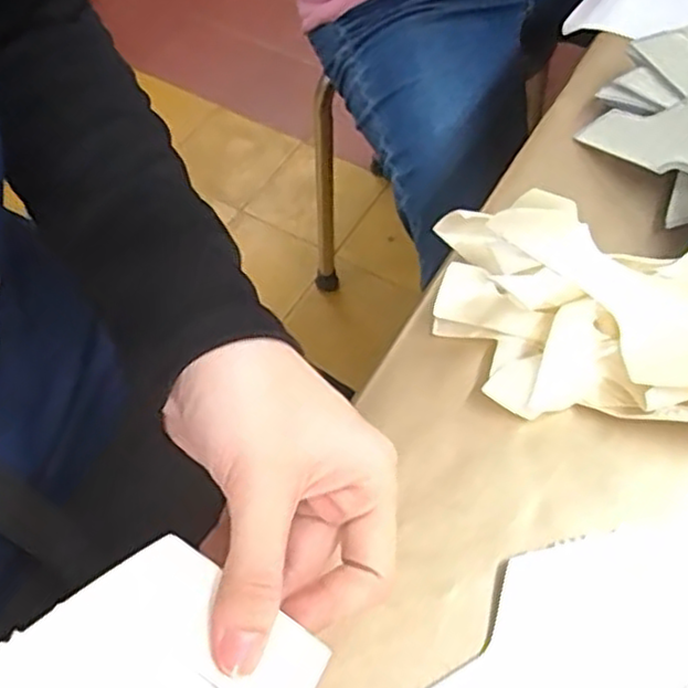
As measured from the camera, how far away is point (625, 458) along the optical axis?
33.2cm

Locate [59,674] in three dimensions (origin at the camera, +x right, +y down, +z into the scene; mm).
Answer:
(-85, 98, 240)

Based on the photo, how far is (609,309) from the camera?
330mm

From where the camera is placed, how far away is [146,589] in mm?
249

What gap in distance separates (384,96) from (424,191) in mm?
100

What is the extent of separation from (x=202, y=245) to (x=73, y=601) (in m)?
0.13

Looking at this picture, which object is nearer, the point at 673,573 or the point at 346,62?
the point at 673,573

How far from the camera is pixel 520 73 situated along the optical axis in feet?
2.36

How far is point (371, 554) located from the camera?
0.848 ft

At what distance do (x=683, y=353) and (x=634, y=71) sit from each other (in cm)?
19.1

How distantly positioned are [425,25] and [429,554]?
518 mm

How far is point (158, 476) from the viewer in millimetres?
396

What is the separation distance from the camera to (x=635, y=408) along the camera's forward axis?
1.066 ft

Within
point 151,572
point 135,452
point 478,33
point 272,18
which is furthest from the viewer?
point 272,18

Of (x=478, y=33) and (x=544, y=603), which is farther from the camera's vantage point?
(x=478, y=33)

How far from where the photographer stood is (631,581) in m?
0.30

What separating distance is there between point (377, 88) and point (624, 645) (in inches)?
21.31

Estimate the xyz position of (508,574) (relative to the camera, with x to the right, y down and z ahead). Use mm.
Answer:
(67, 91, 307)

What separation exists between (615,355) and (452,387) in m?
0.08

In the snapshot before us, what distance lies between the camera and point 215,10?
1.68m

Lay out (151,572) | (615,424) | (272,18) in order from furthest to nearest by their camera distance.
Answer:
(272,18) → (615,424) → (151,572)

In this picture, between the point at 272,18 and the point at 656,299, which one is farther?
the point at 272,18

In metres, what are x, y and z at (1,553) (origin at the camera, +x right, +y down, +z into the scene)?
(-0.156, 0.095, 0.365)
